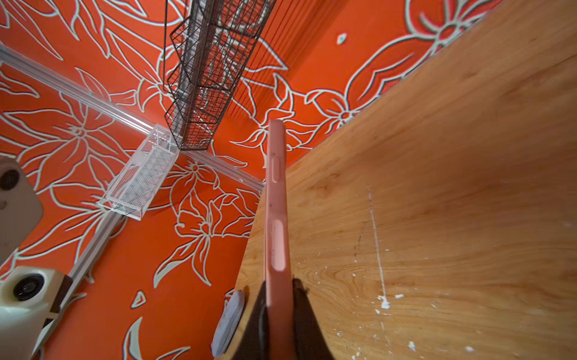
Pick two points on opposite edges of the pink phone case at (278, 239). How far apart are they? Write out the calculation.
True span: about 1.0 cm
Endpoints: (264, 240), (288, 239)
Apparent span = sqrt((288 - 264)^2 + (240 - 239)^2) = 24 px
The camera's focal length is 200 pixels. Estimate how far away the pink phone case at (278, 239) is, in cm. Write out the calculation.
Distance = focal length * true span / apparent span = 200 * 1.0 / 24 = 8.3 cm
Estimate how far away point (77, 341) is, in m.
0.510
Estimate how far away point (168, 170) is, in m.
0.698
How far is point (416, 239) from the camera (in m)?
0.247
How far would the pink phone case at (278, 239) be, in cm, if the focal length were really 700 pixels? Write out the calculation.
Distance = focal length * true span / apparent span = 700 * 1.0 / 24 = 29.2 cm
